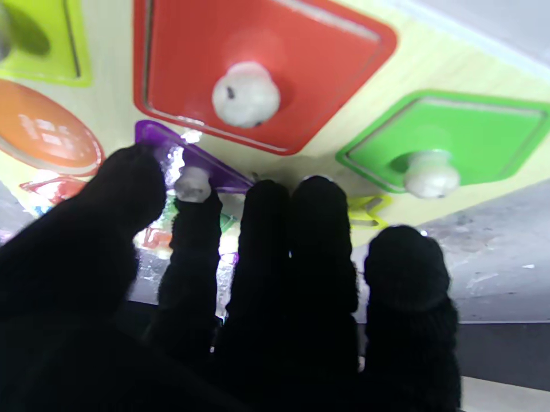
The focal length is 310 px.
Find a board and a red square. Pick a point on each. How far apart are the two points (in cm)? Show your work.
Board: at (112, 69), depth ≈ 7.7 cm
Red square: at (261, 75), depth ≈ 6.8 cm
Gap across the image ≈ 3.6 cm
Depth gap = 7.7 - 6.8 = 0.9 cm
Straight-line distance = √(gap across the image² + depth gap²) = √(3.6² + 0.9²) = 3.7 cm
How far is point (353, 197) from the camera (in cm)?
11.8
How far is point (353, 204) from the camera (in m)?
0.12
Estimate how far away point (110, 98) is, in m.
0.09
